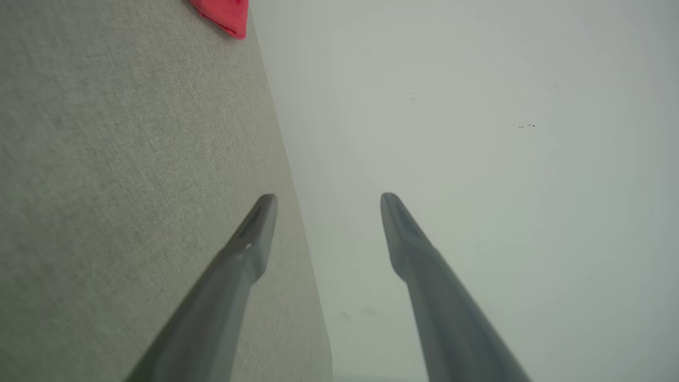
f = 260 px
Estimate the camera's range to the garment seen at (x=225, y=13).
22.3cm.
Estimate the camera's range to the surface at (x=68, y=164).
11.5cm.
Estimate the camera's range to the surface at (x=58, y=72).
11.2cm.
Estimate the camera's range to the surface at (x=437, y=113).
58.9cm.
Estimate the camera's range to the surface at (x=475, y=193).
66.6cm.
Estimate the camera's range to the surface at (x=471, y=258).
75.2cm.
please estimate depth for the surface at (x=254, y=161)
29.0cm.
What distance is the surface at (x=327, y=306) from the camera at?
91.9cm.
